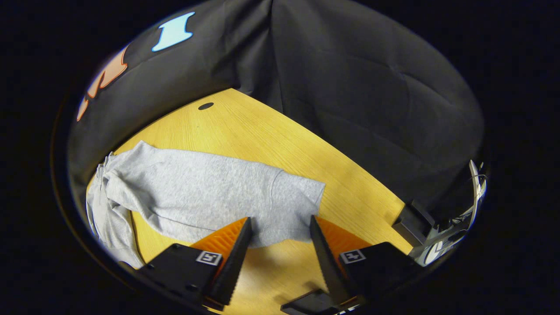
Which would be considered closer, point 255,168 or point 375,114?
point 255,168

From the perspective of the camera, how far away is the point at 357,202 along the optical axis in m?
0.15

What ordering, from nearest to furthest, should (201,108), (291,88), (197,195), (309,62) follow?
(197,195) < (201,108) < (309,62) < (291,88)

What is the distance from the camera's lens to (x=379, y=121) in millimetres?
415

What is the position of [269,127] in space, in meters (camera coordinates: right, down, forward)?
(-0.021, -0.069, 0.275)

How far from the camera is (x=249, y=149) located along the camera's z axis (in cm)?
23.1

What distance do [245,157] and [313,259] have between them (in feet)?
0.62

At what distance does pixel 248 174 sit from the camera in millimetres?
190

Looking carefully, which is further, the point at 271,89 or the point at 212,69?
the point at 271,89

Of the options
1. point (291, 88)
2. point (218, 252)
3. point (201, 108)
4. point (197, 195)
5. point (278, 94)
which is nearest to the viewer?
point (218, 252)

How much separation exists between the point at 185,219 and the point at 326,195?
0.18m

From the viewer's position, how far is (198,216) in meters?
0.14

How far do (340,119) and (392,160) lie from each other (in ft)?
0.99

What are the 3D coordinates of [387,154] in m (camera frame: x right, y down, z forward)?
(0.441, -0.017, 0.454)

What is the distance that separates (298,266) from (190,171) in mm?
214

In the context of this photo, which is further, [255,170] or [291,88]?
[291,88]

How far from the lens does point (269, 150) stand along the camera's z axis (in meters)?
0.23

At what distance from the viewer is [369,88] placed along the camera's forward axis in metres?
0.37

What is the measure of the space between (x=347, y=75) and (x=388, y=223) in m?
0.54

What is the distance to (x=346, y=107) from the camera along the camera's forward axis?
19.53 inches

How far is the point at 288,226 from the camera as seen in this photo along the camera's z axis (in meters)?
0.14

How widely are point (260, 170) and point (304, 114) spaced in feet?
1.98

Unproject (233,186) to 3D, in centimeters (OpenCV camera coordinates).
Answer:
(-6.2, 4.4, 17.8)
